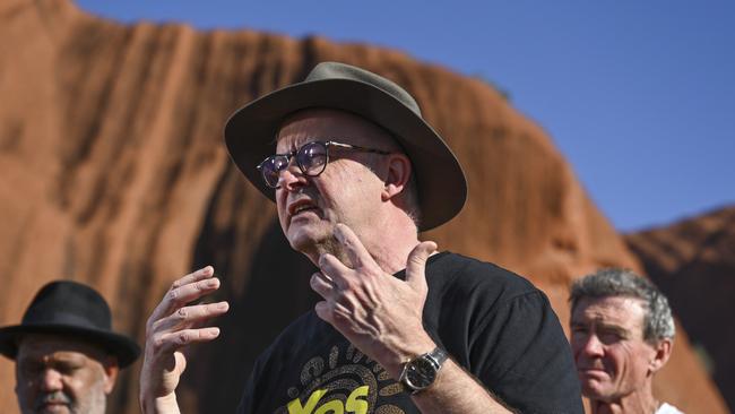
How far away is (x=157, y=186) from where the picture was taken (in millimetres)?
25438

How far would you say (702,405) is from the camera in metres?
27.2

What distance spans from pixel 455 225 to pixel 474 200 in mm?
843

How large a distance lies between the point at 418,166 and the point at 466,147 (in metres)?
19.8

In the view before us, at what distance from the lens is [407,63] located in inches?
972

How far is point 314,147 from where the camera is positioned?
2795mm

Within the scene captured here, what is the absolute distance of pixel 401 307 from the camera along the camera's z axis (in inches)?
83.6

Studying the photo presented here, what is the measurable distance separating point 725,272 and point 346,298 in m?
40.8

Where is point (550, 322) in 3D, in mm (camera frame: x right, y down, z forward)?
(420, 267, 2371)

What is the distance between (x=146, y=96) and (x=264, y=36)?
3.50 metres

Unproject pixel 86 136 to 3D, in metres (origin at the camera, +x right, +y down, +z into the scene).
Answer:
(-7.13, -1.79, 26.17)

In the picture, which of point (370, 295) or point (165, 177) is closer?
point (370, 295)

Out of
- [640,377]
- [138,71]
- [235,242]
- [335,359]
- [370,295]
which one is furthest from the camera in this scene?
[138,71]

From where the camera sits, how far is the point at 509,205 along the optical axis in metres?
22.6

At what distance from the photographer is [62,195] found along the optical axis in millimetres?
24734

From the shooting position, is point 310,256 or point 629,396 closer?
point 310,256

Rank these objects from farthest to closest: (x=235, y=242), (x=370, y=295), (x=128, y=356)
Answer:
(x=235, y=242) > (x=128, y=356) > (x=370, y=295)

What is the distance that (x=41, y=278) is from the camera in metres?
22.3

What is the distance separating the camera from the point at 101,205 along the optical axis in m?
24.7

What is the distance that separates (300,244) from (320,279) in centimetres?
58

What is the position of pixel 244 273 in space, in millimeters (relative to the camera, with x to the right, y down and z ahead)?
(-2678, 1444, 22500)

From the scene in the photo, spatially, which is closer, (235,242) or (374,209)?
(374,209)

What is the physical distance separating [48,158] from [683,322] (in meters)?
26.0
